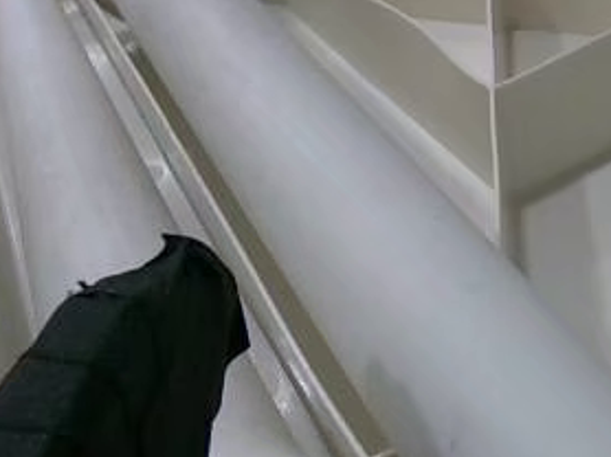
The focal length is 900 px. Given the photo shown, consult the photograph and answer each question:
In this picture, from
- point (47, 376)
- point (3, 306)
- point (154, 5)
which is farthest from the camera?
point (154, 5)

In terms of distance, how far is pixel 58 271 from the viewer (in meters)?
0.184

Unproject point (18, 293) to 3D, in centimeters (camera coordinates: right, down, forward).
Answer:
(-6.0, 1.3, 20.1)

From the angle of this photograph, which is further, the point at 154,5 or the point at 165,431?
the point at 154,5

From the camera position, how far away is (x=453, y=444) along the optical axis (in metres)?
0.119

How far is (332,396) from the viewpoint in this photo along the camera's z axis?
0.536 feet

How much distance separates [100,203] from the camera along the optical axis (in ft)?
0.646

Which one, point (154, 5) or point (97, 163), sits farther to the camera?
point (154, 5)

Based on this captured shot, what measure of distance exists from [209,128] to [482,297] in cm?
9.8

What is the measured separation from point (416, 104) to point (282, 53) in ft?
0.159

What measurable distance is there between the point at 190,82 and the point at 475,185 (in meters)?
0.075

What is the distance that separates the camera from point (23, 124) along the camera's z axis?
0.788 ft

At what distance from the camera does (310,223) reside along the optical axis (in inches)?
6.60

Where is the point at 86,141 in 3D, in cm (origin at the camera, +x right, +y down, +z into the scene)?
(-5.1, -2.1, 22.0)

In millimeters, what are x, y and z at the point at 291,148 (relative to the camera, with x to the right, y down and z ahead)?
(-3, -16, 182)

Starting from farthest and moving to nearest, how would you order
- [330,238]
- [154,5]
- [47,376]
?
[154,5] → [330,238] → [47,376]

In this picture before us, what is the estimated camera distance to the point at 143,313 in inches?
3.27

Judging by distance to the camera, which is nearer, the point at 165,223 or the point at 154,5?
the point at 165,223

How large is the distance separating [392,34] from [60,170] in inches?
3.80

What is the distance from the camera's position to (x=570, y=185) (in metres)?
0.203

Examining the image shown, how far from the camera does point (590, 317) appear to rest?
0.169m

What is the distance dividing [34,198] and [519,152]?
0.360ft

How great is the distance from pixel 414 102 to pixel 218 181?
5.8 centimetres
